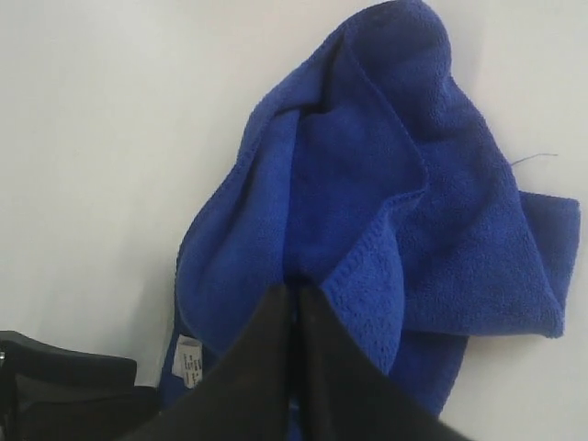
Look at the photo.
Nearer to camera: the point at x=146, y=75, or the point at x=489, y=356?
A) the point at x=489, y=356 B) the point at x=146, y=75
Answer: A
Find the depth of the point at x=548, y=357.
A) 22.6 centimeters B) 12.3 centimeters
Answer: A
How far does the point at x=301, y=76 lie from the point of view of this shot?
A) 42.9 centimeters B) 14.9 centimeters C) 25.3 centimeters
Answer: C
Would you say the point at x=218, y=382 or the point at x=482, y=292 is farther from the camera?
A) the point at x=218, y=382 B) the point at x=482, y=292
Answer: B
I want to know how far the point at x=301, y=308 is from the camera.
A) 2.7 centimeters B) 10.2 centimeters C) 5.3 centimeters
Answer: B
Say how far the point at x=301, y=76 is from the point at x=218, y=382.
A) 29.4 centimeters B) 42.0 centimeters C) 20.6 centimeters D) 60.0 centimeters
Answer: C
